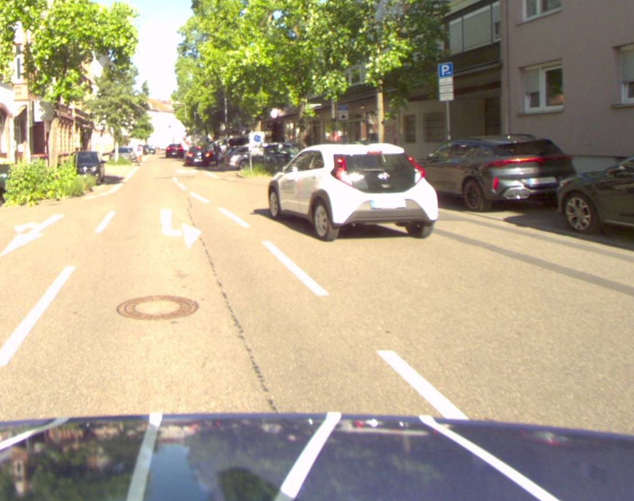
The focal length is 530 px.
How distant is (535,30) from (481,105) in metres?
11.4

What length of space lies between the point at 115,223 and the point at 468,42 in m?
18.9

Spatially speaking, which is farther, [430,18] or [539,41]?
[430,18]

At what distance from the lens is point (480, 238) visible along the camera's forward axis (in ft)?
33.7

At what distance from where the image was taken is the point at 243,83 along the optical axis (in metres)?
23.4

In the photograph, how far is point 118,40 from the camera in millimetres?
14118

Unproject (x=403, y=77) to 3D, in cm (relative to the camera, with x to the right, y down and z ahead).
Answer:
(286, -617, 1972)

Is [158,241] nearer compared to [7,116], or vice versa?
[158,241]

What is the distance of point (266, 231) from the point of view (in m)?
10.1

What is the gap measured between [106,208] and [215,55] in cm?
2400

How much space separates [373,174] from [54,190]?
10972 mm

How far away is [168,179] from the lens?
23514mm

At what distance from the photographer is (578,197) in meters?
10.0

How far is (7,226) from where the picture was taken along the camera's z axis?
1048 centimetres

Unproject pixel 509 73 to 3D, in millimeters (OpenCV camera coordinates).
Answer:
(5677, -5618, 18264)

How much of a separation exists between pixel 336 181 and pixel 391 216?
1.12m

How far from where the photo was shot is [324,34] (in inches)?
710

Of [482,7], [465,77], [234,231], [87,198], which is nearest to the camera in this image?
[234,231]

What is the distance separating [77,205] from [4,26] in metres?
6.07

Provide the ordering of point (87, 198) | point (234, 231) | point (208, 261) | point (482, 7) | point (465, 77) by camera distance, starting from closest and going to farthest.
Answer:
point (208, 261)
point (234, 231)
point (87, 198)
point (465, 77)
point (482, 7)

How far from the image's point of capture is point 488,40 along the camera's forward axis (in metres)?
22.9

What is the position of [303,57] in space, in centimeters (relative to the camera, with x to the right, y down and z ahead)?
(-65, -836, 2291)
